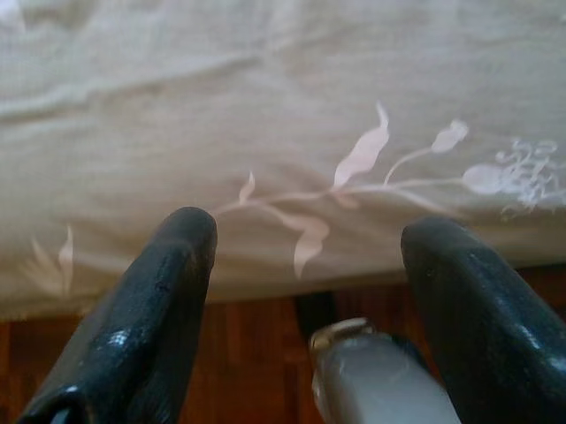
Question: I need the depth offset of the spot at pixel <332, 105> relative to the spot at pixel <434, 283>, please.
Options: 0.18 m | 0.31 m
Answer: 0.18 m

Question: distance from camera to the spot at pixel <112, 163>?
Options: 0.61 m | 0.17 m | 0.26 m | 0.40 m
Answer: 0.26 m

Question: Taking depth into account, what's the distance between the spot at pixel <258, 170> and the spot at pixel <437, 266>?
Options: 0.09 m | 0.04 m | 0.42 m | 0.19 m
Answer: 0.19 m

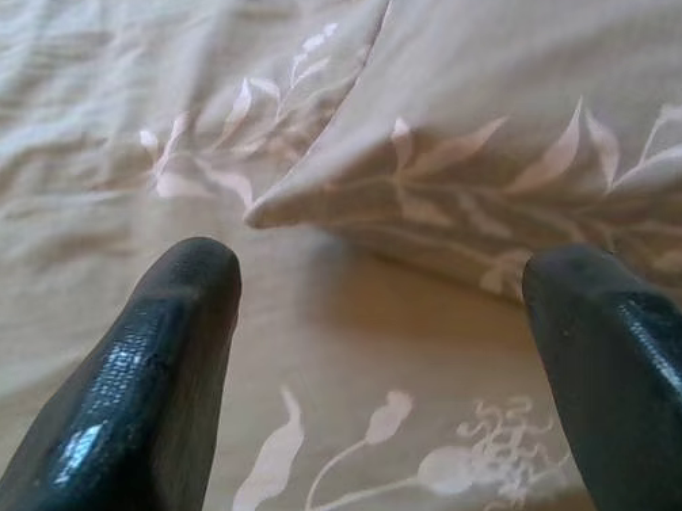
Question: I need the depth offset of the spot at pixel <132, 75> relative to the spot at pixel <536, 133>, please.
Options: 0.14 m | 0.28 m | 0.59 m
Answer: 0.14 m

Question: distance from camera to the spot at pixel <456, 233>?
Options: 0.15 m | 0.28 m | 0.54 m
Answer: 0.28 m

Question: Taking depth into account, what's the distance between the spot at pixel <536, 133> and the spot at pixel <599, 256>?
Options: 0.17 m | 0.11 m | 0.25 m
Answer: 0.17 m

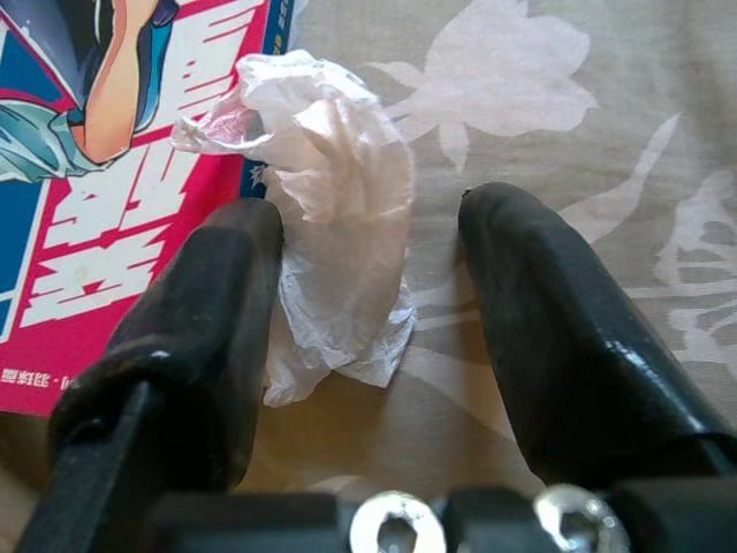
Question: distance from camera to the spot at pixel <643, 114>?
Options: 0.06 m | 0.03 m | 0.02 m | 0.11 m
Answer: 0.11 m

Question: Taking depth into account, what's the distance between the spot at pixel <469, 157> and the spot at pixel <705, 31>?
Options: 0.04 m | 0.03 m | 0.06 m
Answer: 0.06 m

